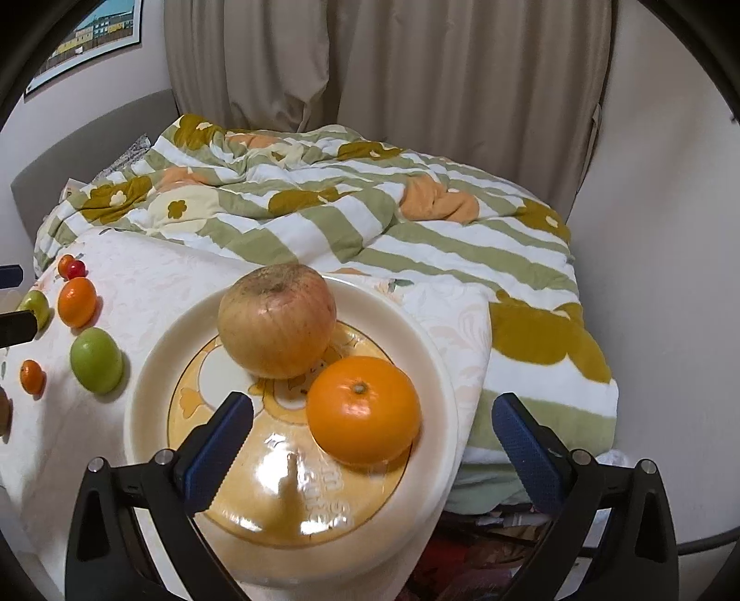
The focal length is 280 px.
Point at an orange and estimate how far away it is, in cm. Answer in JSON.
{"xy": [363, 409], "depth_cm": 12.1}
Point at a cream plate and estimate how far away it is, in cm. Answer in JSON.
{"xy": [291, 516], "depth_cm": 12.2}
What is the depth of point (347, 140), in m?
0.968
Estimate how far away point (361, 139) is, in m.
1.027
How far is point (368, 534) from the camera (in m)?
0.111
